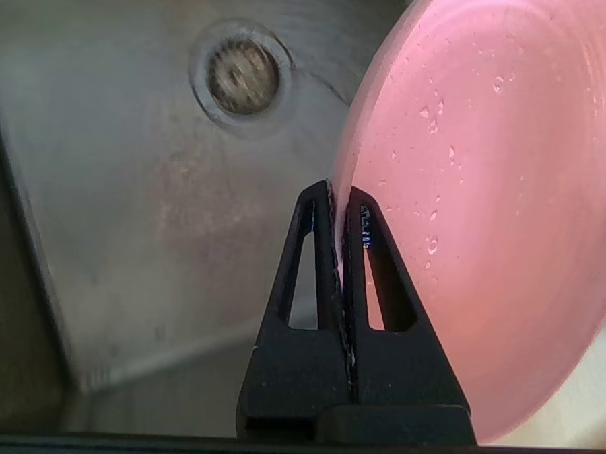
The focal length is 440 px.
* **the drain strainer est. width:** 0.083 metres.
* **distant one of the pink plate, the drain strainer:** The drain strainer.
* **depth of the steel sink:** 0.441 metres.
